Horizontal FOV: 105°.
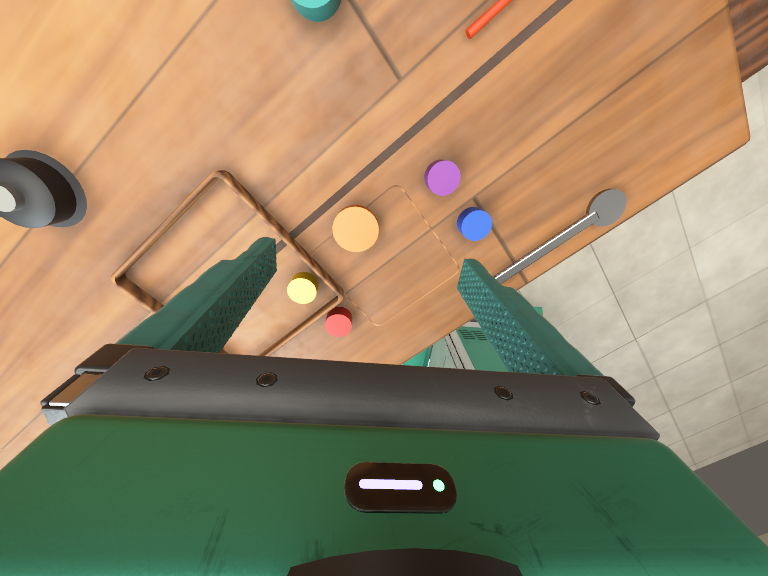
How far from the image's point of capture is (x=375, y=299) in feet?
1.178

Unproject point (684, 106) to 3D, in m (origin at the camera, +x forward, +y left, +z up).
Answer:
(0.284, -0.289, 0.174)

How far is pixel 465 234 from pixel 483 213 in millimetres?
27

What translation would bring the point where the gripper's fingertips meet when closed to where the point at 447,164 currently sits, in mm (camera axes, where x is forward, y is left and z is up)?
(71, -69, 100)

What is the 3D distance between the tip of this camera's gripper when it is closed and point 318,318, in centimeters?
16.6

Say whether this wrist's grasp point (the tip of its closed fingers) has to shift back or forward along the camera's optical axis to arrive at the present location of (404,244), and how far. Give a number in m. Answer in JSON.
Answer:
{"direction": "forward", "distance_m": 0.123}

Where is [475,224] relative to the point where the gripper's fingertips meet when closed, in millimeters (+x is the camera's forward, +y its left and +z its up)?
(98, -104, 49)

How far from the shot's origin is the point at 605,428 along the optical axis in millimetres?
69

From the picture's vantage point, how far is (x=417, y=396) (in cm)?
7.1

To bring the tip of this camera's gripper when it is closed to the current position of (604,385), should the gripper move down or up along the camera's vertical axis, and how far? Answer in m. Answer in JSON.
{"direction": "down", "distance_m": 0.044}

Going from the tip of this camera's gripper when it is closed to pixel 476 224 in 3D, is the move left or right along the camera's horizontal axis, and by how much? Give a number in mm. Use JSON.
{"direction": "right", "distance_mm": 105}

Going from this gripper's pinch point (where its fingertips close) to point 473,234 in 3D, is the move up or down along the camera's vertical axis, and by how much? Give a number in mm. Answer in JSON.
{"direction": "up", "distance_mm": 40}

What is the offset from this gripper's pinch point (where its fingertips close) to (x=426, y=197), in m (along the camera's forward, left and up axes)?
(0.101, -0.053, 0.078)

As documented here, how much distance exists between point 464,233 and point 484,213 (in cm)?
2.7

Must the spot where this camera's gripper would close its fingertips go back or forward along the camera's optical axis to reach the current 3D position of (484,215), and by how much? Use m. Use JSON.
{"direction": "forward", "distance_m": 0.095}

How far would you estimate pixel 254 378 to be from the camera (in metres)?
0.069

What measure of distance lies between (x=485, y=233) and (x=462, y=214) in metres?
0.031

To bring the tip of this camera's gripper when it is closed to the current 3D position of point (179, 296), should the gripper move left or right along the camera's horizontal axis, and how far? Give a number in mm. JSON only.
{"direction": "left", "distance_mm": 71}

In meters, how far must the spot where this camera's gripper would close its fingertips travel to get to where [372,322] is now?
0.177

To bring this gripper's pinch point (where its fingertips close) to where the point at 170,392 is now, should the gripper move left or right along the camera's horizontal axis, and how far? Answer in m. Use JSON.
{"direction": "left", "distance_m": 0.036}
